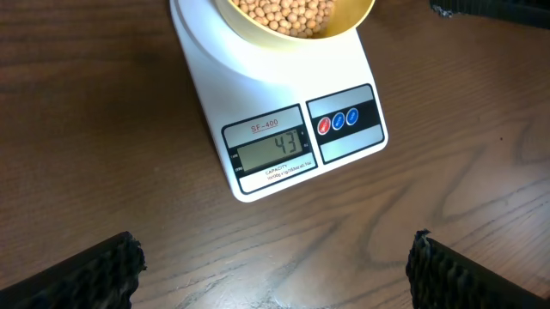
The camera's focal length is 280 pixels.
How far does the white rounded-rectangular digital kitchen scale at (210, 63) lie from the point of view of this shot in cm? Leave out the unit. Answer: 20.9
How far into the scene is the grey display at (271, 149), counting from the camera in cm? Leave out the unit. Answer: 22.0
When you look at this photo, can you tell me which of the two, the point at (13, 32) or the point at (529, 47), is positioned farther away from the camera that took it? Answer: point at (529, 47)
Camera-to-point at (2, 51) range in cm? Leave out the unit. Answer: 19.2
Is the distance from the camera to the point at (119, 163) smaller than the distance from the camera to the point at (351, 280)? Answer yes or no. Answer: Yes.
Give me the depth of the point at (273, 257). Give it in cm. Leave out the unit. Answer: 23.1
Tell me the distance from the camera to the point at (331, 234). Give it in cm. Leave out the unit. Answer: 24.8
